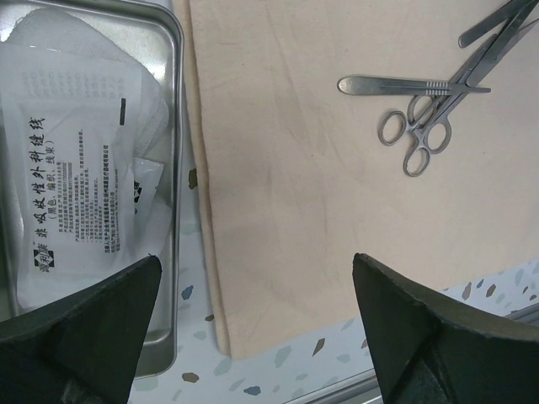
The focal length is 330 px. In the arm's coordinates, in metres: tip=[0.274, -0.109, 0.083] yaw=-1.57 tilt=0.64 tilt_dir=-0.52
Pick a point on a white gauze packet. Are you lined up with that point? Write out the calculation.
White gauze packet: pixel (70, 105)
Where the gripper would land if lowered vertically: (224, 214)
Error right in the picture: about -0.073 m
Error up in the picture: about 0.066 m
Picture right, in the arm's axes = (cos(yaw), sin(yaw)) = (cos(-1.57), sin(-1.57)) = (0.001, -1.000)
Picture up, in the arm's axes = (-sin(yaw), cos(yaw)) = (1.000, 0.001)
Move = error right * picture right + error up * picture up = -0.073 * (0.001, -1.000) + 0.066 * (1.000, 0.001) = (0.066, 0.073) m
New position = tip + move = (0.274, -0.109) + (0.066, 0.073) = (0.340, -0.036) m
Distance to move = sqrt(0.066^2 + 0.073^2) = 0.098 m
Lined up (within 0.02 m)? 0.098 >= 0.02, so no
